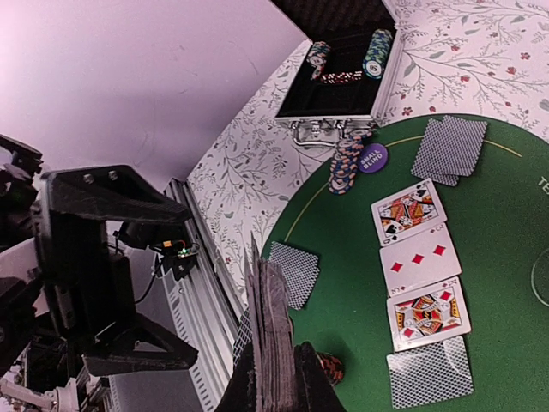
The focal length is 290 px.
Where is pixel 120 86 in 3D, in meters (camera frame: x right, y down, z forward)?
(-0.364, -0.276, 0.580)

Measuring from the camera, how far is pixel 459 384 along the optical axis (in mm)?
207

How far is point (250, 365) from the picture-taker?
0.072 metres

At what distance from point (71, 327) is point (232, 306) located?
30.7 centimetres

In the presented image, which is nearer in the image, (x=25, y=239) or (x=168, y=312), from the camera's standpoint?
(x=25, y=239)

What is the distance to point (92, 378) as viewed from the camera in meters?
0.652

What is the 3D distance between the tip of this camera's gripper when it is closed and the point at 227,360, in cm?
37.4

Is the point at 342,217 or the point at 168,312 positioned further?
the point at 168,312

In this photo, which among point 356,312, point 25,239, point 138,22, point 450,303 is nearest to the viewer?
point 25,239

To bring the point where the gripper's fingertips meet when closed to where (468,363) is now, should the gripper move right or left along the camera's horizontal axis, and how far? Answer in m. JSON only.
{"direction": "right", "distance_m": 0.187}

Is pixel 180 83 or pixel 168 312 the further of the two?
pixel 180 83

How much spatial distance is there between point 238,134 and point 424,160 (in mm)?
425

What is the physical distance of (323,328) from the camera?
333mm

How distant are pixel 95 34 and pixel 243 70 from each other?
37.8cm

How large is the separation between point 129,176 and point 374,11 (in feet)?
1.566

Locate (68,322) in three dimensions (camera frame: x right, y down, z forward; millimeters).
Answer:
(-145, 82, 157)

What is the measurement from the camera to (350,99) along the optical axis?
17.81 inches

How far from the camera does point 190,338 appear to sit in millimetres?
475

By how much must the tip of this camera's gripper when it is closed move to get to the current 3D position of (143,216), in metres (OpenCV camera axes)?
(-0.070, -0.046, 0.047)

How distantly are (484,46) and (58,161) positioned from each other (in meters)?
0.923

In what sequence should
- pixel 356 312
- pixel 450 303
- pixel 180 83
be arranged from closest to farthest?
1. pixel 450 303
2. pixel 356 312
3. pixel 180 83

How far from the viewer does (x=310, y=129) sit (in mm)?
487

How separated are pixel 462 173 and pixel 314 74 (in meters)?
0.350

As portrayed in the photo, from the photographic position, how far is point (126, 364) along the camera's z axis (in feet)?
0.503

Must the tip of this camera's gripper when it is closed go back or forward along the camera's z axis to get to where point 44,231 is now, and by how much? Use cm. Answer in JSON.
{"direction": "forward", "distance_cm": 4.7}

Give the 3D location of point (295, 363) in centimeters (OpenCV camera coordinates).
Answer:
(0.6, 4.5, 7.4)

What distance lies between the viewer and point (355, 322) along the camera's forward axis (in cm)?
31.1
